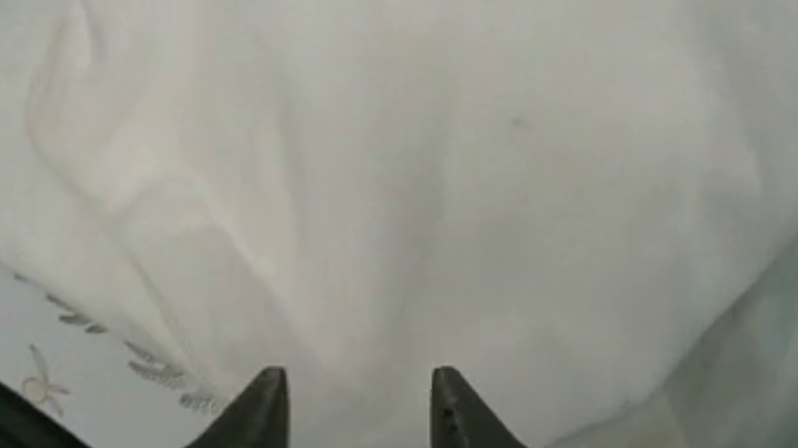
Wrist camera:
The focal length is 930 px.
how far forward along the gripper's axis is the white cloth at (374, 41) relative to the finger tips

About 103 mm.

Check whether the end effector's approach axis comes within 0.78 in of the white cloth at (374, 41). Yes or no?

Yes.

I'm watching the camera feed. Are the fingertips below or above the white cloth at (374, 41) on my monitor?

Below.

